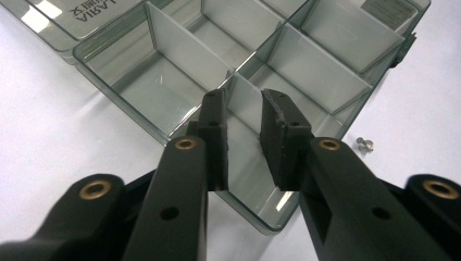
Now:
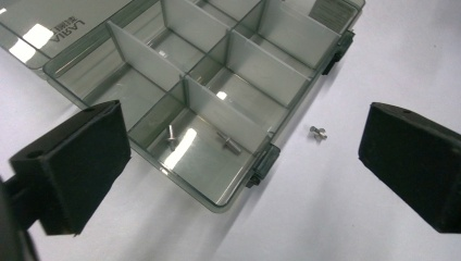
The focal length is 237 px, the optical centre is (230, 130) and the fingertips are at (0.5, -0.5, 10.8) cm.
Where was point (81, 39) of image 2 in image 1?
[116, 21]
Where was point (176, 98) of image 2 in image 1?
[222, 96]
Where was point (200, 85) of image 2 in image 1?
[251, 84]
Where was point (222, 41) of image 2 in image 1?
[273, 35]
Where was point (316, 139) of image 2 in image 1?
[361, 152]
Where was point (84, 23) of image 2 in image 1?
[115, 2]
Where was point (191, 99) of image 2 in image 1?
[233, 98]
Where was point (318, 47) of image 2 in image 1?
[371, 50]
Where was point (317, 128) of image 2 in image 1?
[364, 140]
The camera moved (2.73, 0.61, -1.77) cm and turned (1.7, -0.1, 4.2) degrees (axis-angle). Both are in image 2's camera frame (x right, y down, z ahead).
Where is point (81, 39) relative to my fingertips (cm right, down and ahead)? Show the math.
Match in image 1: (116, 21)
Lens distortion: small
With the camera's turn undone = (116, 21) rotated by (-1.7, 0.1, -4.2) degrees = (111, 38)
Shift in x = 111 - 81 = 30 px
Pixels from centre = 111 - 230 = -119 px
Depth = (focal length * move right - pixels from centre * move ahead) / shift = (237 * 2.73 - (-119) * (-1.77)) / 30 = (647.01 - 210.63) / 30 = 436.38 / 30 = 14.5 cm
Right of the camera: about -9.3 cm
Down from the camera: about -5.6 cm
From the fingertips = (right, down, depth) - fingertips = (-9.3, -5.6, 14.5) - (0.5, -0.5, 10.8) = (-9.8, -5.1, 3.7) cm
Between the fingers? no
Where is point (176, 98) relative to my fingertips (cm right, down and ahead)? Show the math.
Match in image 1: (222, 96)
Lens distortion: small
With the camera's turn undone = (222, 96) rotated by (-1.7, 0.1, -4.2) degrees = (220, 104)
Shift in x = 220 - 176 = 44 px
Pixels from centre = 220 - 230 = -10 px
Depth = (focal length * move right - pixels from centre * move ahead) / shift = (237 * 2.73 - (-10) * (-1.77)) / 44 = (647.01 - 17.7) / 44 = 629.31 / 44 = 14.3 cm
Right of the camera = (x - centre x) * depth / focal length = (176 - 230) * 14.3 / 237 = -3.3 cm
Down from the camera = (y - centre y) * depth / focal length = (98 - 130) * 14.3 / 237 = -1.9 cm
From the fingertips = (right, down, depth) - fingertips = (-3.3, -1.9, 14.3) - (0.5, -0.5, 10.8) = (-3.8, -1.4, 3.5) cm
Between the fingers? no
